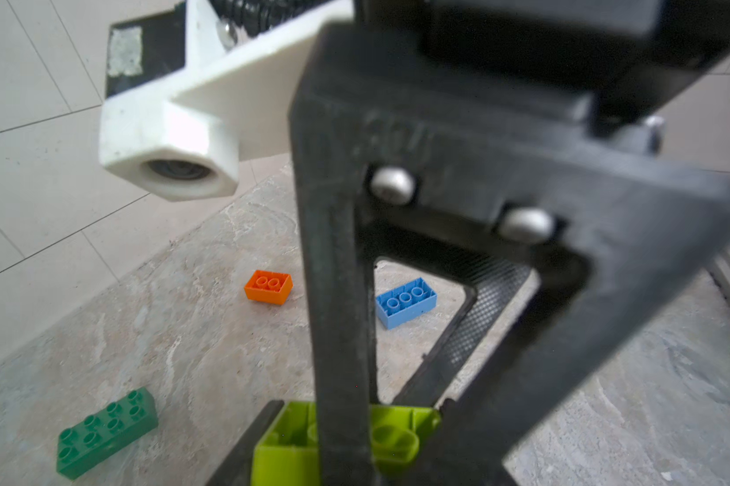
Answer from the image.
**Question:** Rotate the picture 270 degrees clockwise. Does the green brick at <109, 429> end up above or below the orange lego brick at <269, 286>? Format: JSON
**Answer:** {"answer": "below"}

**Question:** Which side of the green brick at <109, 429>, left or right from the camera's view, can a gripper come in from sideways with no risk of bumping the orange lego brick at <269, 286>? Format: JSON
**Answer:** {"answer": "left"}

